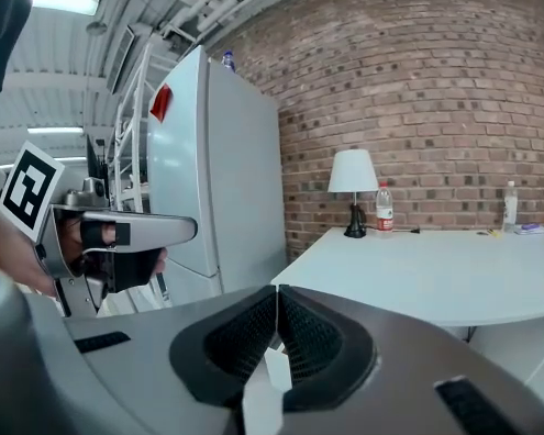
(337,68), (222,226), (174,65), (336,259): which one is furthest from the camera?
(174,65)

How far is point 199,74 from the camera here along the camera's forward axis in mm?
421

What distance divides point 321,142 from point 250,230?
584mm

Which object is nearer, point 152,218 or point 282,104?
point 152,218

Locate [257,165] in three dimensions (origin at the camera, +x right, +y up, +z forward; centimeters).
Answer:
(-6.5, 23.4, 72.5)

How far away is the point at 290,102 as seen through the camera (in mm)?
857

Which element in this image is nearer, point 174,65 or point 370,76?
point 370,76

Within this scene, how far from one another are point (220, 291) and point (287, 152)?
2.613ft

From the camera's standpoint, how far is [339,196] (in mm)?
816

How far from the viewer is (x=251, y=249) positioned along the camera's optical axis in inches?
28.05

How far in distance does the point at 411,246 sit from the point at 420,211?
0.269 m

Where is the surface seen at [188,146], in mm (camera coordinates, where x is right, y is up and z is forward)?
(-269, 224, 477)

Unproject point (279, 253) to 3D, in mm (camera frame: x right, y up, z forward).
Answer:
(43, -201, 928)

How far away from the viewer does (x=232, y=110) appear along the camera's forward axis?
567 mm

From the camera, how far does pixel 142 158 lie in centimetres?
139.5

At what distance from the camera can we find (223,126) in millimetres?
541

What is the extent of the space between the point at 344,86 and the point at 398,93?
0.273 m

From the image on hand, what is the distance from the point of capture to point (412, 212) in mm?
629

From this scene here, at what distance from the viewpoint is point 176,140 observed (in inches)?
20.36

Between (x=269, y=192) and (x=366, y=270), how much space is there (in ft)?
1.863

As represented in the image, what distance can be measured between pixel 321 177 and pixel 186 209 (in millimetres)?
664

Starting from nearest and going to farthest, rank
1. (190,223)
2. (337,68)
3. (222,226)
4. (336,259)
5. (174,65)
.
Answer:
1. (190,223)
2. (336,259)
3. (222,226)
4. (337,68)
5. (174,65)

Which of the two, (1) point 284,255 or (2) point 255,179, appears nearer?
(2) point 255,179
